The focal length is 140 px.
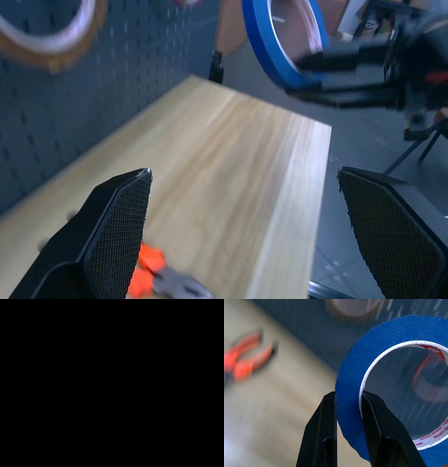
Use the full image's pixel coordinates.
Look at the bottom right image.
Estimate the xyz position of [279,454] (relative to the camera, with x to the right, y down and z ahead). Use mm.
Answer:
(-88, 115, 218)

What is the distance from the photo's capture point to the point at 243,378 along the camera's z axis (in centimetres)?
23.2

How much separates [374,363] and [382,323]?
0.096 feet

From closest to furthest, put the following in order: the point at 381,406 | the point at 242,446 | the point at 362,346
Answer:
the point at 381,406 < the point at 362,346 < the point at 242,446

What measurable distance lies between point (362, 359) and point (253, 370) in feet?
0.746

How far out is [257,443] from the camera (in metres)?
0.207

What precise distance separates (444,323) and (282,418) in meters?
0.253

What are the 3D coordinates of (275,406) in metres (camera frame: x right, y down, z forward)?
(-0.106, 0.044, 0.250)

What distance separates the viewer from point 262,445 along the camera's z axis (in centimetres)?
20.9

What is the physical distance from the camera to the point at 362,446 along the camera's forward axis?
9.5 cm

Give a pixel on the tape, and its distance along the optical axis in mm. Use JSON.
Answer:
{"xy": [350, 404], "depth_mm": 95}

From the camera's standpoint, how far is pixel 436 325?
95 mm

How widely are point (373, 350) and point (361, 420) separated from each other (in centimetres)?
4.9

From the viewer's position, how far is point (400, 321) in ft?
0.316

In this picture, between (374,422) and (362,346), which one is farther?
(362,346)

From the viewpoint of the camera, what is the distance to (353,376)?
0.095 metres

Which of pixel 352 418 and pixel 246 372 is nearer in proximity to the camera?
pixel 352 418

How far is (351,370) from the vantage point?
96 mm
